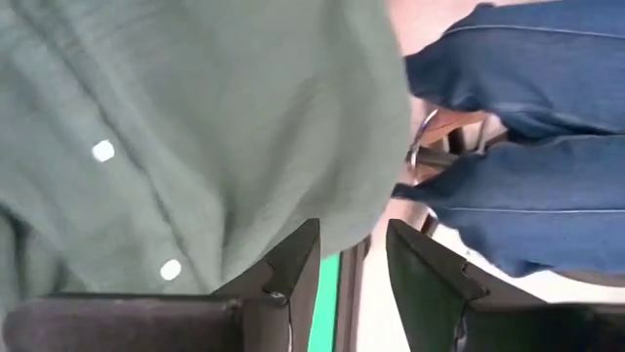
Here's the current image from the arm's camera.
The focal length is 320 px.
(1) Less than 200 mm from the camera: is that where pixel (533, 176) is? True or false?
Solution: False
(2) What depth would a depth sensor at the camera report for pixel (591, 236)? Answer in mm. Roughly is fine.
Solution: 412 mm
(3) Need the farther of pixel (412, 316) and pixel (605, 121) from the camera.
Solution: Pixel (605, 121)
(4) Which of pixel (578, 240) and pixel (484, 290) is the camera farther from?
Solution: Pixel (578, 240)
(5) Camera distance of pixel (418, 292)? Answer in mm. Roughly is fine.
Solution: 78 mm
